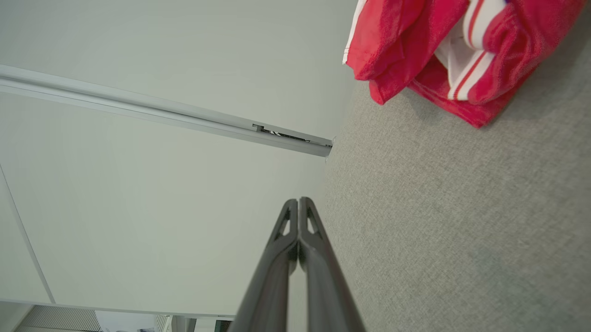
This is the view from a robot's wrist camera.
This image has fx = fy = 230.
**Question:** As seen in the photo, which lies farther from the camera: the spot at pixel (x=44, y=119) or the spot at pixel (x=443, y=286)? Use a full sentence.
**Answer:** In terms of distance to the camera, between the spot at pixel (x=44, y=119) and the spot at pixel (x=443, y=286) the larger belongs to the spot at pixel (x=44, y=119).

**Question:** As seen in the photo, which lies farther from the camera: the spot at pixel (x=221, y=79) or the spot at pixel (x=240, y=272)? Use a full sentence.
**Answer:** In terms of distance to the camera, between the spot at pixel (x=221, y=79) and the spot at pixel (x=240, y=272) the larger belongs to the spot at pixel (x=240, y=272).

**Question:** As seen in the photo, which lies farther from the camera: the spot at pixel (x=356, y=221) or the spot at pixel (x=196, y=33)? Use a full sentence.
**Answer:** In terms of distance to the camera, between the spot at pixel (x=356, y=221) and the spot at pixel (x=196, y=33) the larger belongs to the spot at pixel (x=196, y=33).

**Question:** how far apart the spot at pixel (x=356, y=221) and the spot at pixel (x=221, y=79)
Answer in m. Use a full sentence.
**Answer:** The straight-line distance between the spot at pixel (x=356, y=221) and the spot at pixel (x=221, y=79) is 0.580 meters.

